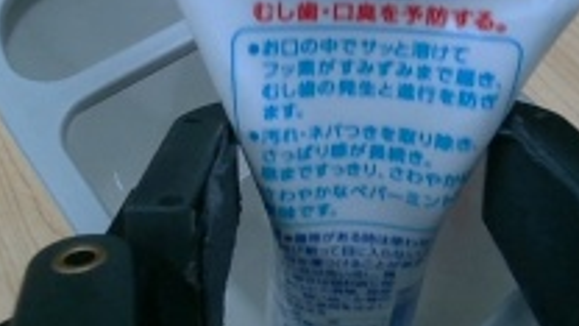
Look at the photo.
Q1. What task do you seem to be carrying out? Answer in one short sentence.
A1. I seem to be gripping a toothpaste tube to pick it up or put it down.

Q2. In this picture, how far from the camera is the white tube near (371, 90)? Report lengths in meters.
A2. 0.081

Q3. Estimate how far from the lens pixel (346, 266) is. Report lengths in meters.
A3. 0.094

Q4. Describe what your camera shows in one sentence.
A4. A white tube with red and blue Japanese text sits between two black gripper fingers, above a light grey tray with compartments on a pale wood-look surface.

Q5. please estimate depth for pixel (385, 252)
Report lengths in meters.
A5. 0.093

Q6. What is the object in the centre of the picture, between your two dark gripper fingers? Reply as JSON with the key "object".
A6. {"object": "toothpaste tube"}

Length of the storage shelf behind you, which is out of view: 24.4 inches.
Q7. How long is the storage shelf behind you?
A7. 24.4 inches

